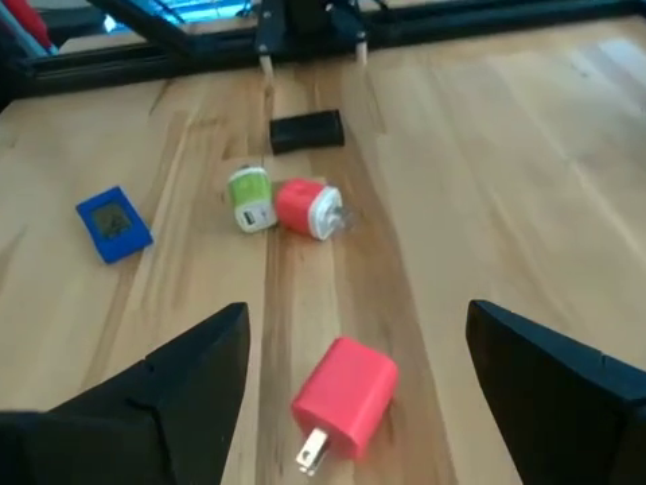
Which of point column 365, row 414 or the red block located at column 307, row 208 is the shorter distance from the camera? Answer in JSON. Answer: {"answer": "point column 365, row 414"}
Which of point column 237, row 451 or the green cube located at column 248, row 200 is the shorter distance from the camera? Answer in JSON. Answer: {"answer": "point column 237, row 451"}
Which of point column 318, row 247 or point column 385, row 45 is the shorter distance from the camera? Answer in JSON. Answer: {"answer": "point column 318, row 247"}
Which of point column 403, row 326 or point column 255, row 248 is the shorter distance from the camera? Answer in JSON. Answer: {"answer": "point column 403, row 326"}
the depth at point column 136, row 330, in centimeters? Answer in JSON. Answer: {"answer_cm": 25.5}
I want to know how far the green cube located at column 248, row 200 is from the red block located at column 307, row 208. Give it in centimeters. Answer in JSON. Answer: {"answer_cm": 4.1}
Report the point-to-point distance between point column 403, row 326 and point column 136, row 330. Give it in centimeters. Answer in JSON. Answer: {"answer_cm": 15.4}
